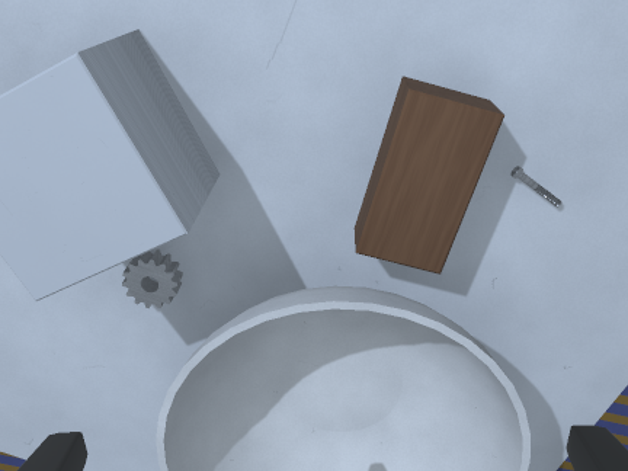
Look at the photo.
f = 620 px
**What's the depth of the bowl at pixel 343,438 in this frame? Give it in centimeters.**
About 29.3 centimeters.

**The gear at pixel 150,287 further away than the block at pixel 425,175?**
Yep.

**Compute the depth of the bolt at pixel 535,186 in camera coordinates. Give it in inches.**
About 9.5 inches.

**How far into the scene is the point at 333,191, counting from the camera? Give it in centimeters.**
About 24.8 centimeters.

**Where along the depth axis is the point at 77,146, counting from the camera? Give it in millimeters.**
About 182 millimeters.

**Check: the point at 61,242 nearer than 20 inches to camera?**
Yep.

